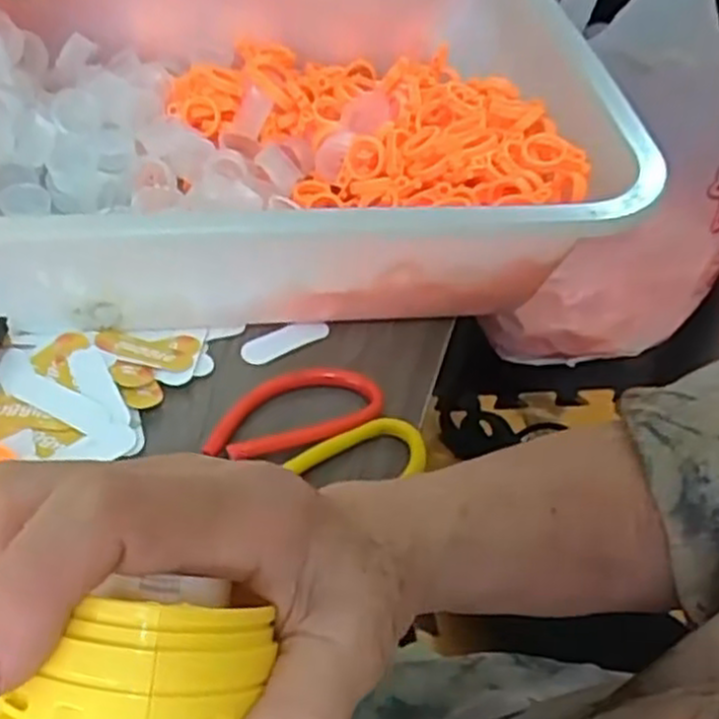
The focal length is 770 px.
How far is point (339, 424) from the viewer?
1.215ft

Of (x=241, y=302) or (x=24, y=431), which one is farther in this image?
(x=241, y=302)

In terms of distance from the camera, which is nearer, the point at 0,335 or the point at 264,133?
the point at 0,335

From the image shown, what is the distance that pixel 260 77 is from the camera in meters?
0.513

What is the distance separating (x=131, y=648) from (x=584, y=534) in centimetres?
18.6

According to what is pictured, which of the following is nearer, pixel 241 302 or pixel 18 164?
pixel 241 302

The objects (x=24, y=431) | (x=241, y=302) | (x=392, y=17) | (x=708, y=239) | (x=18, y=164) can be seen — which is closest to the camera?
(x=24, y=431)

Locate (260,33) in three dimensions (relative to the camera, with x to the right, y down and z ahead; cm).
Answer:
(-6.9, -21.1, 55.6)

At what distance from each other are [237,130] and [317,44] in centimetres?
10.1

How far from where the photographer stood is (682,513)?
285 mm

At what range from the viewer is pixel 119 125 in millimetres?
493

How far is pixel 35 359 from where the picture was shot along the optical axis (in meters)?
0.376

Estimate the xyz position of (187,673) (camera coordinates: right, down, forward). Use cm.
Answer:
(-3.2, 5.8, 13.2)

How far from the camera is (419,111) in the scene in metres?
0.496

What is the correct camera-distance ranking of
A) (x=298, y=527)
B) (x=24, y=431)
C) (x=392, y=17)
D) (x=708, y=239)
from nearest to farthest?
(x=298, y=527), (x=24, y=431), (x=392, y=17), (x=708, y=239)

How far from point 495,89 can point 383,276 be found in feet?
0.532

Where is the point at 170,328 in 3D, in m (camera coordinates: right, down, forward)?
(-0.102, -0.014, 0.413)

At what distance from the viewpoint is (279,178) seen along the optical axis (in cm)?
48.4

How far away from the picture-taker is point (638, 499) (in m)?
0.288

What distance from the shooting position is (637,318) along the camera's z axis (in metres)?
0.800

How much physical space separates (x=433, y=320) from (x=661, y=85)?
462mm

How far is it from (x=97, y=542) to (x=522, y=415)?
653 millimetres

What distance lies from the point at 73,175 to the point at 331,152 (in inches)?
6.09
